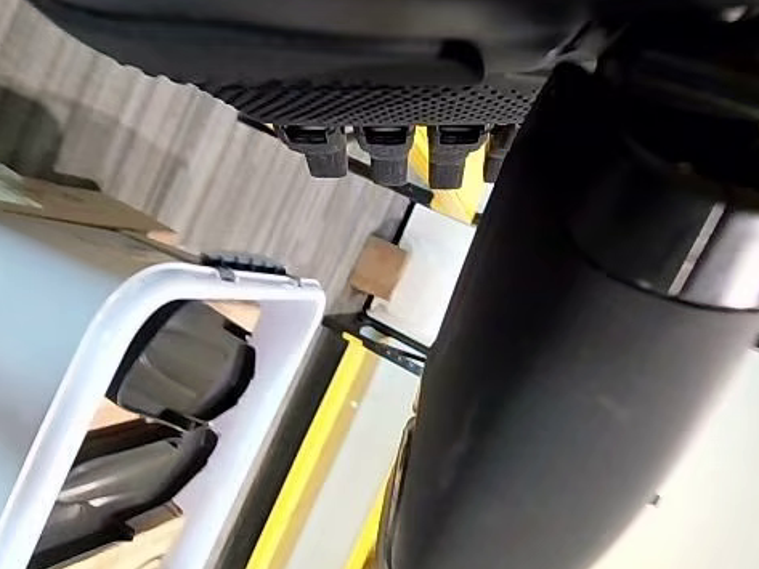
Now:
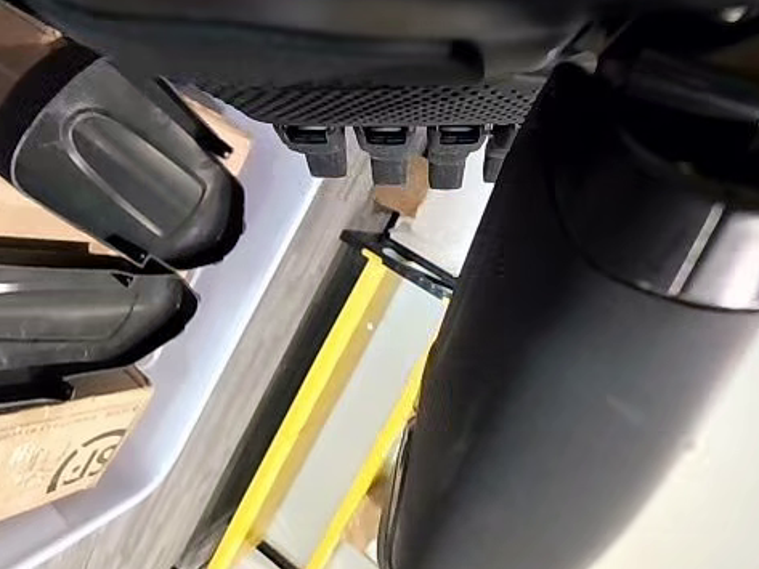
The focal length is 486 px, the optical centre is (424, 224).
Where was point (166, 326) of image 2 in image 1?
[194, 463]
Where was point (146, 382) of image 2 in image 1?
[179, 512]
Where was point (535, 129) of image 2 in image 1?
on the gripper
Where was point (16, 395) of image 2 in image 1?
[93, 543]
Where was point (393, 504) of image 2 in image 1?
on the gripper
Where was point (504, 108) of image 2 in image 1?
on the gripper
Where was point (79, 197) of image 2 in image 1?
[145, 389]
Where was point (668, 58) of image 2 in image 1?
on the gripper
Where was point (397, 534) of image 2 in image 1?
on the gripper
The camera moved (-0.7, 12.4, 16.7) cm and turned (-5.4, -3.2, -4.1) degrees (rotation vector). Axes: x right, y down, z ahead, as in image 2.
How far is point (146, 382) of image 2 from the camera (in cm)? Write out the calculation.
Same point in image 1: (179, 512)
Lens distortion: small
Corrected for the turn = (179, 512) rotated by (5.4, 3.2, 4.1) degrees = (206, 431)
Disparity in x = 206 − 146 = 60 px
Pixels from centre = 206 − 424 = -218 px
Depth = (focal length × move right − pixels from centre × move ahead) ÷ disparity = (486 × (-0.7) − (-218) × 16.7) ÷ 60 = (-340.2 − (-3640.6)) ÷ 60 = 3300.4 ÷ 60 = 55.0 cm
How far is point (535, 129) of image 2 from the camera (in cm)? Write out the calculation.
Same point in image 1: it moves with the camera, so can't triangulate
Depth by eye ≈ 6.2 cm
